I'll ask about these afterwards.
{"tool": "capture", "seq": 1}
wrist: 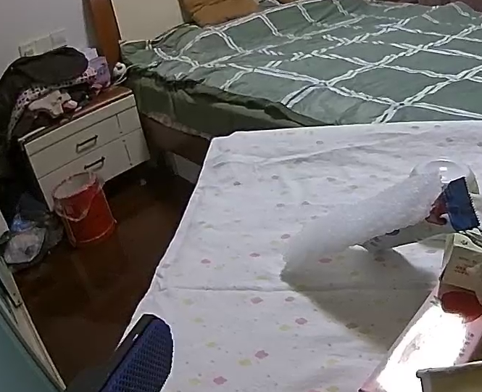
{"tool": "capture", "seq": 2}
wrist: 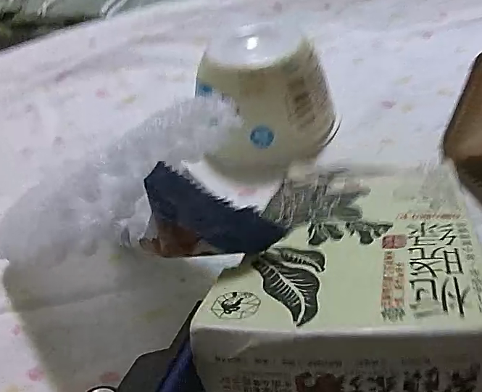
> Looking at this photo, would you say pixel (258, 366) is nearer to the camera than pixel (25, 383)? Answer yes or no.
yes
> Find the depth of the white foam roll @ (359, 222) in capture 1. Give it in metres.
0.35 m
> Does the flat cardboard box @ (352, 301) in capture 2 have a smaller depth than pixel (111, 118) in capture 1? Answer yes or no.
yes
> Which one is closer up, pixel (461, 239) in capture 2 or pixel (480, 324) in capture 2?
pixel (480, 324) in capture 2
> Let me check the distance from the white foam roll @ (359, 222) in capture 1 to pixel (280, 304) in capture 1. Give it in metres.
0.10 m
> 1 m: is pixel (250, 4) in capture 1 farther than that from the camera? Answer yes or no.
yes
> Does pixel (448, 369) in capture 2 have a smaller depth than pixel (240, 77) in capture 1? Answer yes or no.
yes
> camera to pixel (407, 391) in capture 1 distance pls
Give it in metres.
0.23 m
